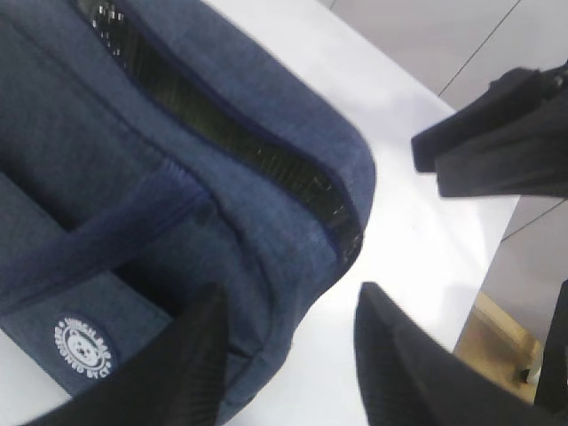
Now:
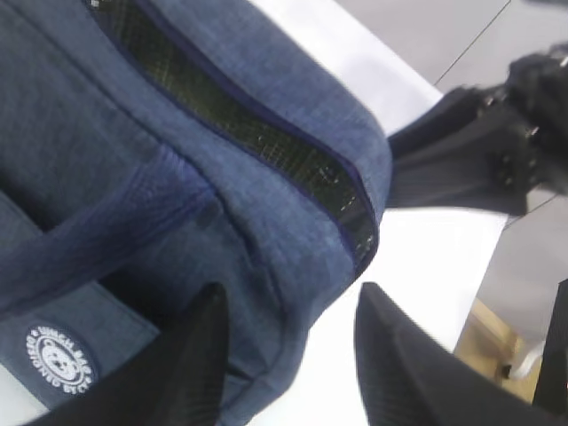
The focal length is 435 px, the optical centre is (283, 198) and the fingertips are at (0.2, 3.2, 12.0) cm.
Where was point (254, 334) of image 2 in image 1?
[248, 314]
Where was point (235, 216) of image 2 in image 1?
[227, 214]
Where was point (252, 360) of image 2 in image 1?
[249, 339]
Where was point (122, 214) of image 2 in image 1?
[134, 214]
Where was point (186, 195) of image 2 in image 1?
[186, 198]
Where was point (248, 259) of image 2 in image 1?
[239, 248]
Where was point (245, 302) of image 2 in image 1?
[236, 287]
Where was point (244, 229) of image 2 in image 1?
[234, 224]
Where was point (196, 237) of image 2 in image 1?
[197, 233]
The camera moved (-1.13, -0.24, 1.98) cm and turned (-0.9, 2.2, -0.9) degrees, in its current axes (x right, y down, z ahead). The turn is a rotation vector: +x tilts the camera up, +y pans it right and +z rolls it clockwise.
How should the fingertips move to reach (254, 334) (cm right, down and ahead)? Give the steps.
Match in image 1: (248, 314)
Lens distortion: small
With the camera's turn undone = (248, 314) rotated by (0.9, -2.2, 0.9) degrees = (230, 306)
Shift in y = 306 − 334 = -28 px
Pixels from centre = 306 − 198 = 108 px
Depth = (focal length × move down − pixels from centre × move ahead) ÷ shift = (435 × (-0.24) − 108 × 1.98) ÷ (-28) = (-104.4 − 213.84) ÷ (-28) = -318.24 ÷ (-28) = 11.4 cm
Right of the camera = (x − centre x) × depth ÷ focal length = (254 − 283) × 11.4 ÷ 435 = -0.8 cm
Down from the camera = (y − centre y) × depth ÷ focal length = (334 − 198) × 11.4 ÷ 435 = 3.6 cm
Offset = (right, down, depth) − fingertips = (-0.8, 3.6, 11.4) − (0.2, 3.2, 12.0) = (-1.0, 0.4, -0.6) cm
Between the fingers? yes
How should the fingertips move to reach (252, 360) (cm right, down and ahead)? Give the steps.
Match in image 1: (249, 339)
Lens distortion: small
With the camera's turn undone = (249, 339) rotated by (0.9, -2.2, 0.9) degrees = (230, 331)
Shift in y = 331 − 360 = -29 px
Pixels from centre = 331 − 198 = 133 px
Depth = (focal length × move down − pixels from centre × move ahead) ÷ shift = (435 × (-0.24) − 133 × 1.98) ÷ (-29) = (-104.4 − 263.34) ÷ (-29) = -367.74 ÷ (-29) = 12.7 cm
Right of the camera = (x − centre x) × depth ÷ focal length = (252 − 283) × 12.7 ÷ 435 = -0.9 cm
Down from the camera = (y − centre y) × depth ÷ focal length = (360 − 198) × 12.7 ÷ 435 = 4.7 cm
Offset = (right, down, depth) − fingertips = (-0.9, 4.7, 12.7) − (0.2, 3.2, 12.0) = (-1.1, 1.5, 0.7) cm
Between the fingers? maybe
